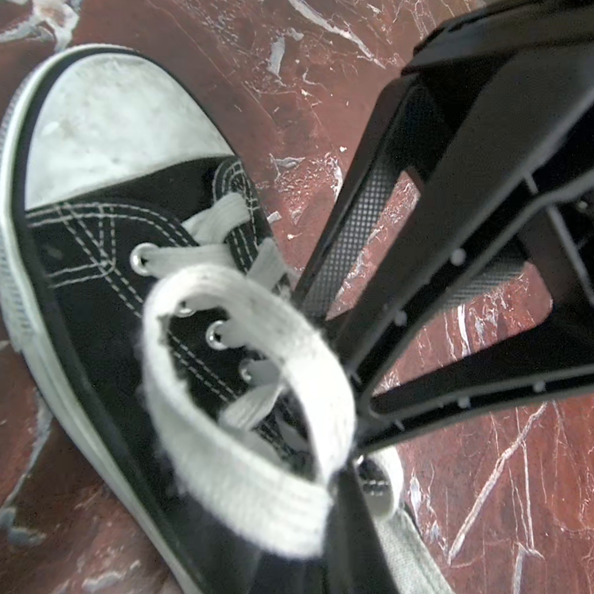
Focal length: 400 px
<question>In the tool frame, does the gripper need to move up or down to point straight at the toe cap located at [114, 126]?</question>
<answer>Up.</answer>
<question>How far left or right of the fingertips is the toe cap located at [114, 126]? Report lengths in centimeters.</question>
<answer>6.6 cm left.</answer>
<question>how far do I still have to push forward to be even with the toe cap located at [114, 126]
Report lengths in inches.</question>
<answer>2.7 in.</answer>
